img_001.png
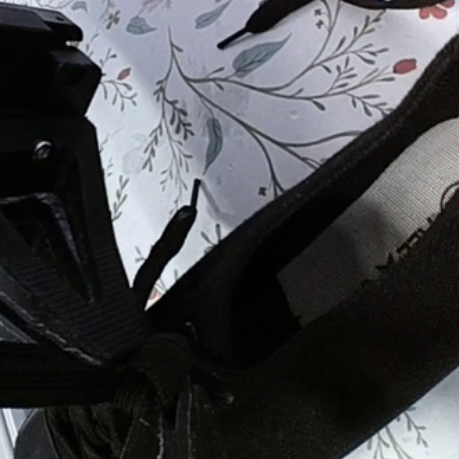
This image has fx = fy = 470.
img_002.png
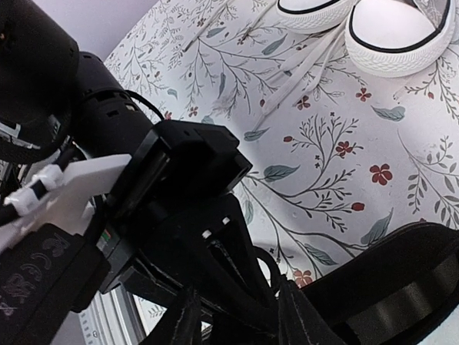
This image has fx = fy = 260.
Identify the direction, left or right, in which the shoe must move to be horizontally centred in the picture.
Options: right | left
left
